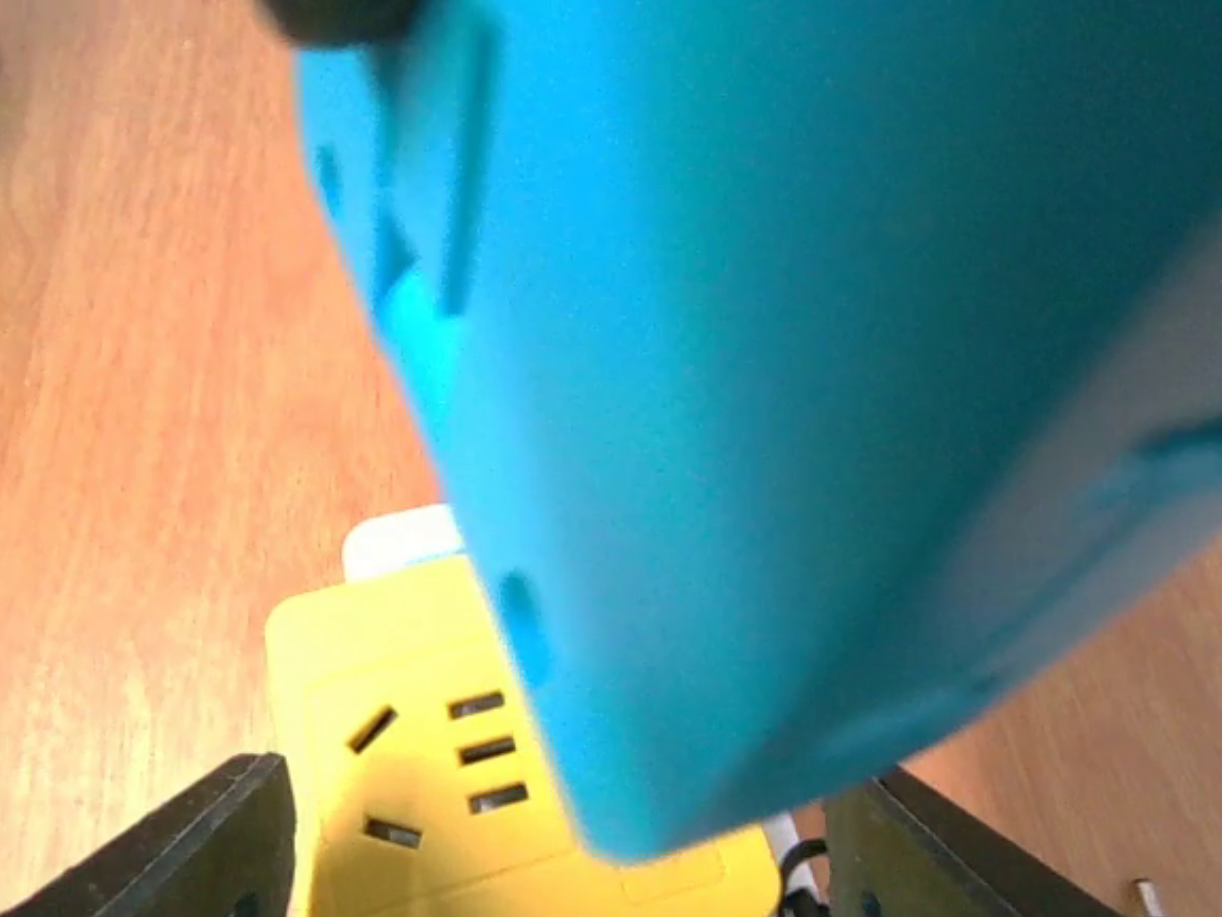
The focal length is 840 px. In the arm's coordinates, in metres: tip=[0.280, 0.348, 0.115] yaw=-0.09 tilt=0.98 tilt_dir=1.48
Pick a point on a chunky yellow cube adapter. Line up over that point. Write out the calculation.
Chunky yellow cube adapter: pixel (452, 901)
Where the gripper would land: (556, 818)
Error right in the picture ≈ -0.012 m
Error up in the picture ≈ -0.009 m
Picture right, in the arm's axes = (cos(yaw), sin(yaw)) = (cos(-0.09), sin(-0.09)) = (0.996, -0.090)
Picture up, in the arm's axes = (-sin(yaw), cos(yaw)) = (0.090, 0.996)
Move = error right · picture right + error up · picture up = -0.012 · (0.996, -0.090) + (-0.009) · (0.090, 0.996) = (-0.013, -0.008) m
New position = tip + move = (0.280, 0.348) + (-0.013, -0.008) = (0.267, 0.340) m
Length of the move = √((-0.013)² + (-0.008)²) = 0.015 m
Lined up before the move (within 0.02 m)? 0.015 < 0.02, so yes
